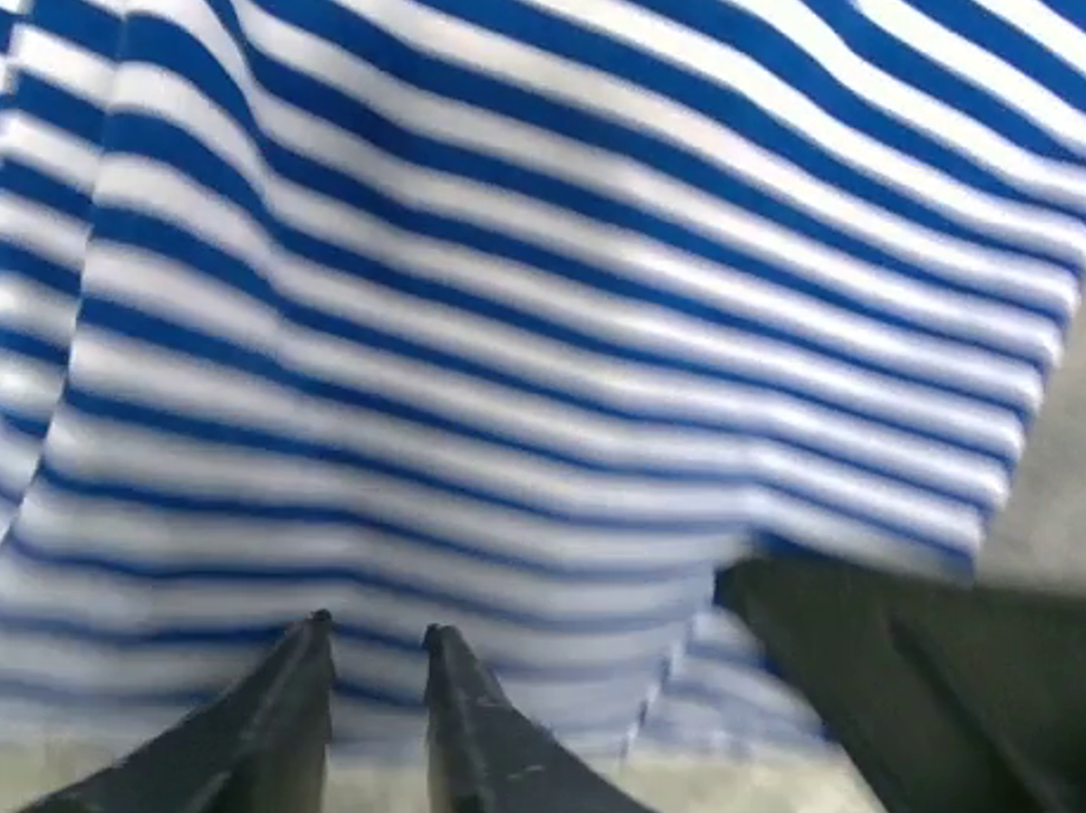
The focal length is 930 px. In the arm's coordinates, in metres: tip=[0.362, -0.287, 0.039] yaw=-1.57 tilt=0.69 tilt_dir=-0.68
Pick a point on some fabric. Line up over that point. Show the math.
Fabric: at (494, 295)
Where the gripper would land: (343, 609)
Error right in the picture ~ 0.023 m
Error up in the picture ~ 0.053 m
Picture right, in the arm's axes = (cos(yaw), sin(yaw)) = (cos(-1.57), sin(-1.57)) = (0.001, -1.000)
Picture up, in the arm's axes = (-sin(yaw), cos(yaw)) = (1.000, 0.001)
Move = error right * picture right + error up * picture up = 0.023 * (0.001, -1.000) + 0.053 * (1.000, 0.001) = (0.053, -0.023) m
Target = tip + move = (0.362, -0.287) + (0.053, -0.023) = (0.415, -0.310) m
Length of the move = sqrt(0.053**2 + (-0.023)**2) = 0.058 m
Lined up before moving (within 0.02 m)? 0.058 >= 0.02, so no
